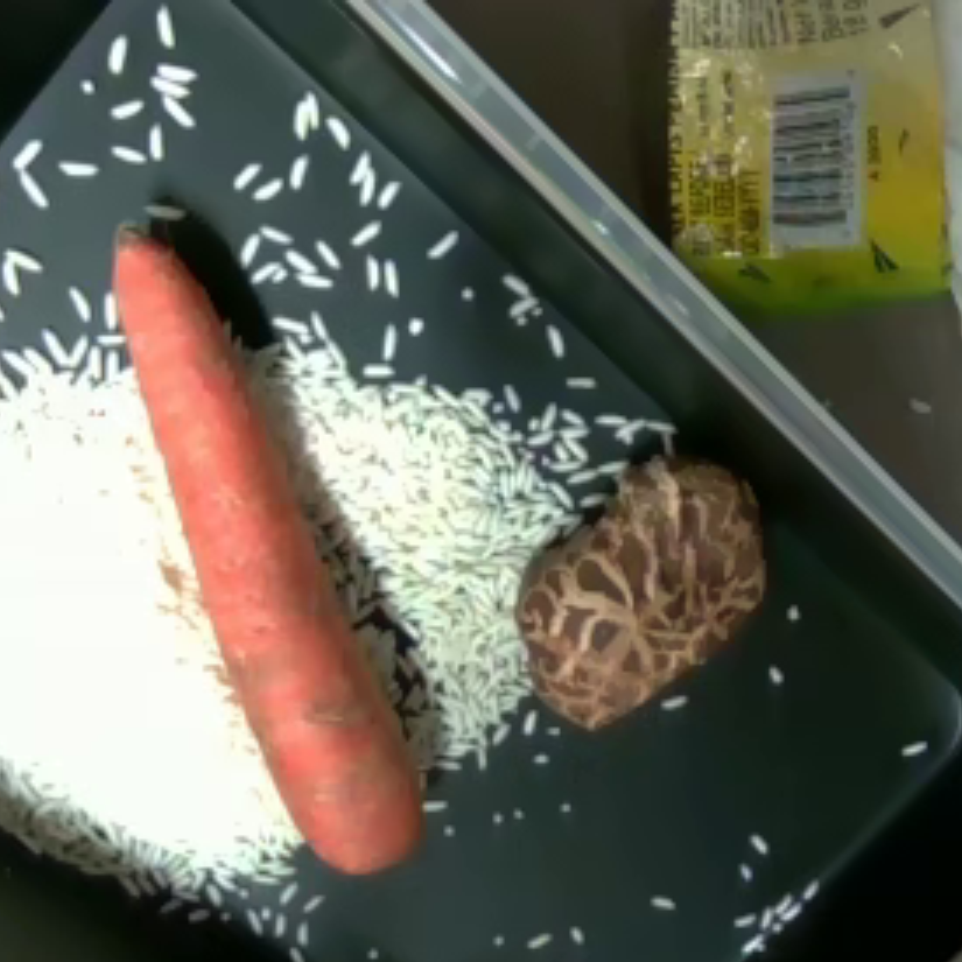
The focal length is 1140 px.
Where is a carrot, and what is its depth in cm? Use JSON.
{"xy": [264, 575], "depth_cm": 22.1}
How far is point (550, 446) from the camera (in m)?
0.247
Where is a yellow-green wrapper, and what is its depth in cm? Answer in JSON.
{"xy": [799, 159], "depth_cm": 21.1}
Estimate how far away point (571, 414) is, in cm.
24.5
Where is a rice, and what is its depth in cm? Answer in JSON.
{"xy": [50, 599], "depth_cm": 23.9}
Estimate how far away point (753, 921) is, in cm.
30.2
